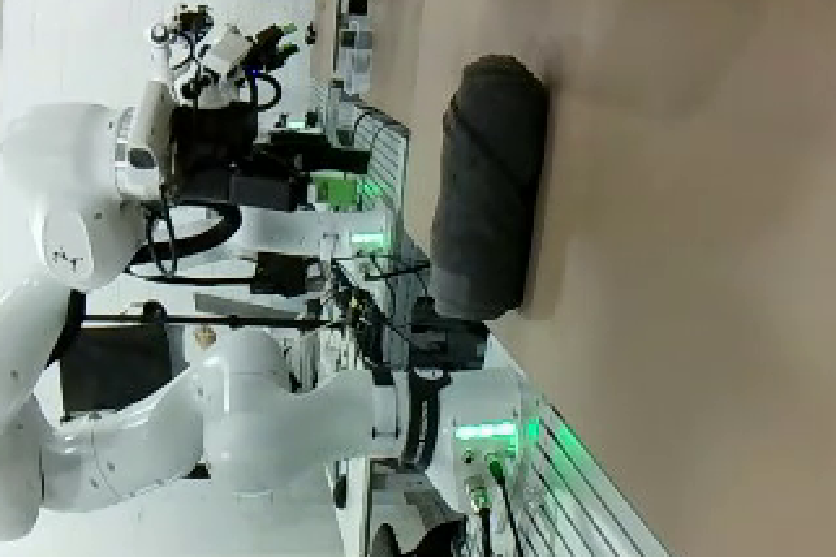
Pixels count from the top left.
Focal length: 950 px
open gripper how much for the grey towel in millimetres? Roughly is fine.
81
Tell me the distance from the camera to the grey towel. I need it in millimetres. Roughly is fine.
733
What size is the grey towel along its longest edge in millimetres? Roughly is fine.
214
